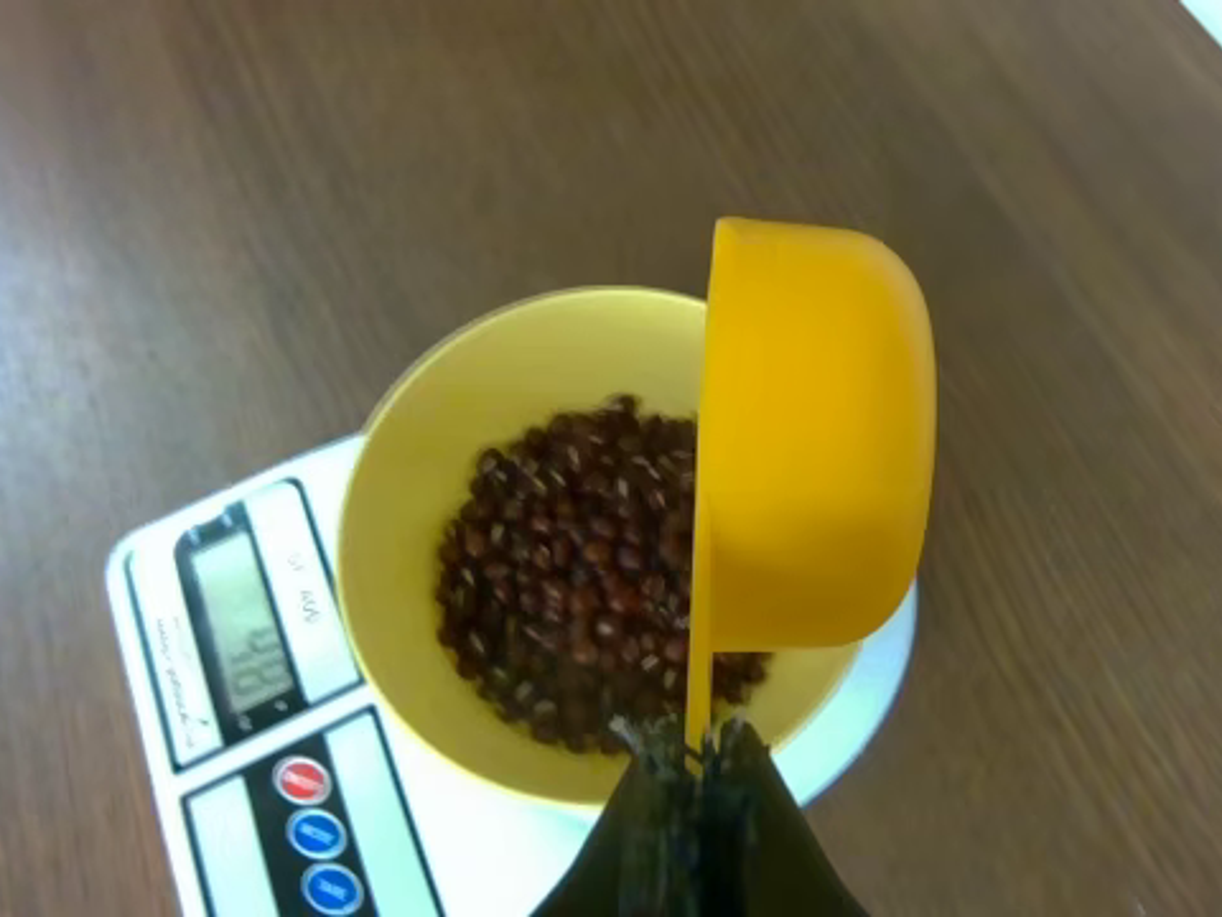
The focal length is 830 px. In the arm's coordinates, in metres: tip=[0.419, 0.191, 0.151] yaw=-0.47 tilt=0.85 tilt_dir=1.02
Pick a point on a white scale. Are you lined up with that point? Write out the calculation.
White scale: at (327, 824)
Going straight down, the gripper lands at: (663, 796)
Error right in the image ≈ -0.088 m
Error up in the image ≈ -0.009 m
Image right, in the arm's axes = (cos(yaw), sin(yaw)) = (cos(-0.47), sin(-0.47)) = (0.892, -0.453)
Image up, in the arm's axes = (-sin(yaw), cos(yaw)) = (0.453, 0.892)
Move = error right × image right + error up × image up = -0.088 × (0.892, -0.453) + (-0.009) × (0.453, 0.892) = (-0.083, 0.032) m
Target = tip + move = (0.419, 0.191) + (-0.083, 0.032) = (0.336, 0.223) m
Length of the move = √((-0.083)² + 0.032²) = 0.089 m
Lined up (within 0.02 m)? 0.089 ≥ 0.02, so no
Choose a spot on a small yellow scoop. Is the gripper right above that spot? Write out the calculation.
Small yellow scoop: at (818, 355)
Going straight down, the gripper lands at: (663, 796)
Error right in the image ≈ 0.012 m
Error up in the image ≈ 0.047 m
Image right, in the arm's axes = (cos(yaw), sin(yaw)) = (cos(-0.47), sin(-0.47)) = (0.892, -0.453)
Image up, in the arm's axes = (-sin(yaw), cos(yaw)) = (0.453, 0.892)
Move = error right × image right + error up × image up = 0.012 × (0.892, -0.453) + 0.047 × (0.453, 0.892) = (0.032, 0.036) m
Target = tip + move = (0.419, 0.191) + (0.032, 0.036) = (0.451, 0.227) m
Length of the move = √(0.032² + 0.036²) = 0.048 m
Lined up (within 0.02 m)? 0.048 ≥ 0.02, so no
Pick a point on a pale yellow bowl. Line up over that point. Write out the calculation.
Pale yellow bowl: at (576, 345)
Going straight down, the gripper lands at: (663, 796)
Error right in the image ≈ -0.029 m
Error up in the image ≈ 0.105 m
Image right, in the arm's axes = (cos(yaw), sin(yaw)) = (cos(-0.47), sin(-0.47)) = (0.892, -0.453)
Image up, in the arm's axes = (-sin(yaw), cos(yaw)) = (0.453, 0.892)
Move = error right × image right + error up × image up = -0.029 × (0.892, -0.453) + 0.105 × (0.453, 0.892) = (0.022, 0.107) m
Target = tip + move = (0.419, 0.191) + (0.022, 0.107) = (0.441, 0.298) m
Length of the move = √(0.022² + 0.107²) = 0.109 m
Already lined up (within 0.02 m)? 0.109 ≥ 0.02, so no
